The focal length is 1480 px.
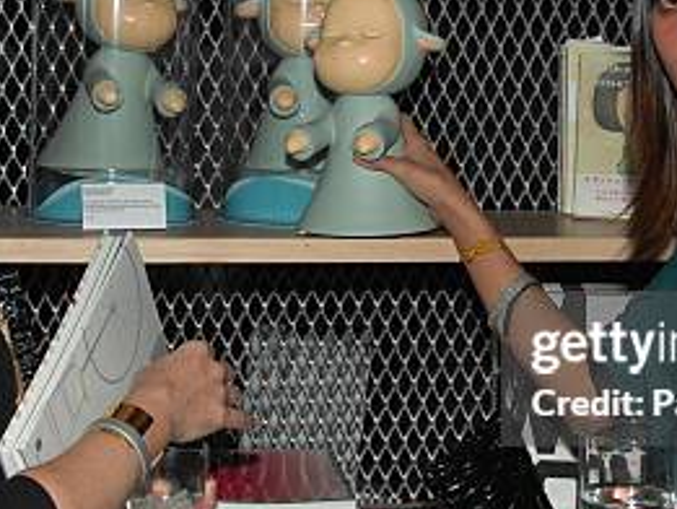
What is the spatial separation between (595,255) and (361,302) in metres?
0.46

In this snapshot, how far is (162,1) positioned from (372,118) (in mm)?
289

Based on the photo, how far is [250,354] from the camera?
6.79 feet

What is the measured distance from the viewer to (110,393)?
139 cm

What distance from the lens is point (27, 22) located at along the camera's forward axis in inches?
78.4

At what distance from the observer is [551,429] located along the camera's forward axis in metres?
1.87

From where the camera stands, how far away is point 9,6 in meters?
1.99

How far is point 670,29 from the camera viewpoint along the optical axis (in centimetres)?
146

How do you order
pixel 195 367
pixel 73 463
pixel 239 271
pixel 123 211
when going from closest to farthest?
pixel 73 463, pixel 195 367, pixel 123 211, pixel 239 271

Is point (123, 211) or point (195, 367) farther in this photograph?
point (123, 211)

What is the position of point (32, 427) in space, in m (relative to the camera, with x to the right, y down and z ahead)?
(-0.25, 0.14, 1.19)

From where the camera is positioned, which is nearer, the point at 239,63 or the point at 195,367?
the point at 195,367

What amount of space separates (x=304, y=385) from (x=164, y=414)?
0.76m

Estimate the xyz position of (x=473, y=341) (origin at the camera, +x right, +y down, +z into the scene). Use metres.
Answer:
(0.19, 0.12, 2.10)

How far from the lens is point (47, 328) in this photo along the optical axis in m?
2.06

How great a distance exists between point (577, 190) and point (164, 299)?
59 cm

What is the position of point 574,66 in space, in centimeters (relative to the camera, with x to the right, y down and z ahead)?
(30, -24, 188)

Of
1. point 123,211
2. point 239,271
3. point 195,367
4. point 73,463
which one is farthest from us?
point 239,271

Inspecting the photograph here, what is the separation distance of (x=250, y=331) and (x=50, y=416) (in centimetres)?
86

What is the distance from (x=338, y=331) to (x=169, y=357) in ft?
2.32

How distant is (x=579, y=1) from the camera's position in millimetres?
2067

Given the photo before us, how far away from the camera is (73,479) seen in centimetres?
118

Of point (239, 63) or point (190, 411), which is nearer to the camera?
point (190, 411)
